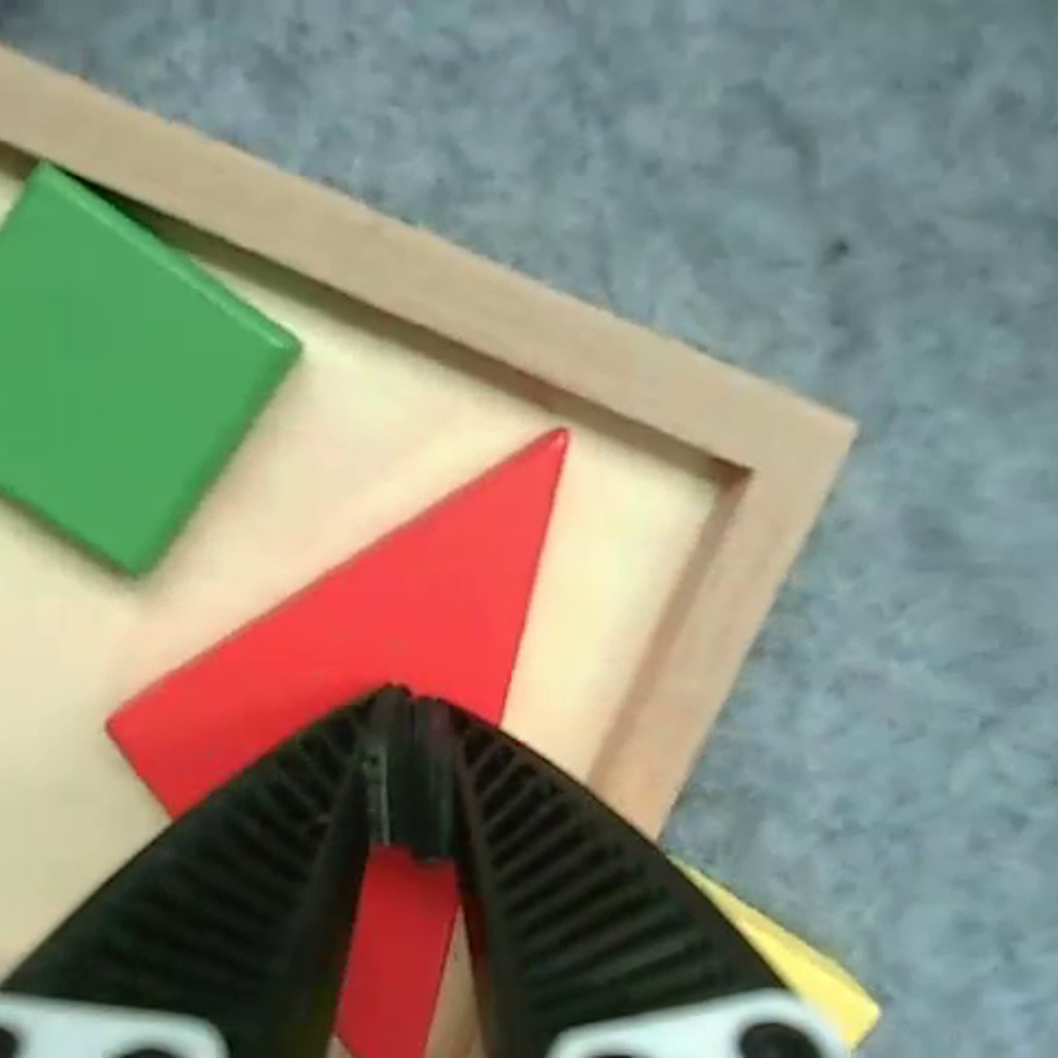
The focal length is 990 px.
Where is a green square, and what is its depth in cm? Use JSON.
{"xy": [93, 373], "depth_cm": 11.5}
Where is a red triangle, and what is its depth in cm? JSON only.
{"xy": [422, 611], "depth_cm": 12.1}
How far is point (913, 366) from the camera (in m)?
0.128
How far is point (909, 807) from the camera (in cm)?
13.7
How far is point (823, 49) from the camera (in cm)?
12.2
